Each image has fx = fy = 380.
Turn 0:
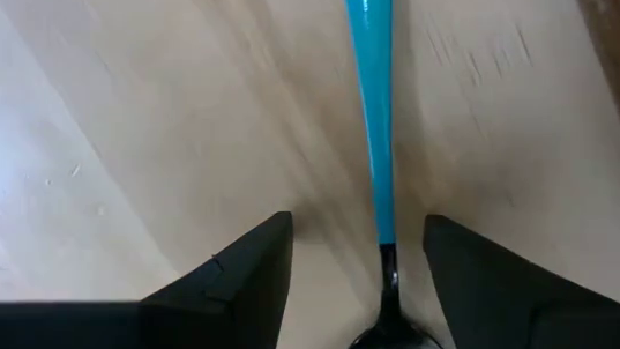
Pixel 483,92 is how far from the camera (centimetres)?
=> 8.9cm.
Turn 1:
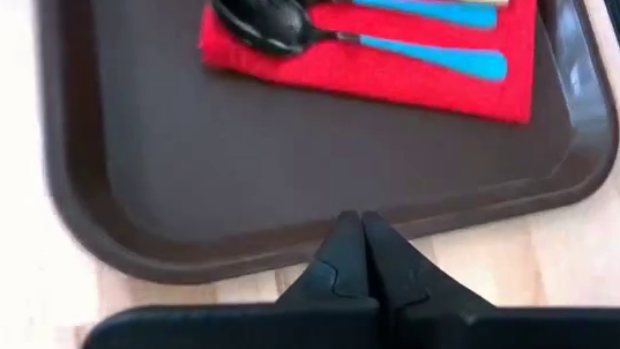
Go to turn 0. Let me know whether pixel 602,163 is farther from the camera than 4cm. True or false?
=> true
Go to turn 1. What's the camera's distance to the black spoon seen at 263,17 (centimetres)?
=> The depth is 22.8cm.
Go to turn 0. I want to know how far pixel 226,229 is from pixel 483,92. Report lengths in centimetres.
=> approx 7.6cm
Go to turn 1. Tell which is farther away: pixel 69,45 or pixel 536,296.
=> Pixel 536,296 is further.
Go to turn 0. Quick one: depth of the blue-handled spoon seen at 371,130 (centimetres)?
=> The depth is 9.2cm.
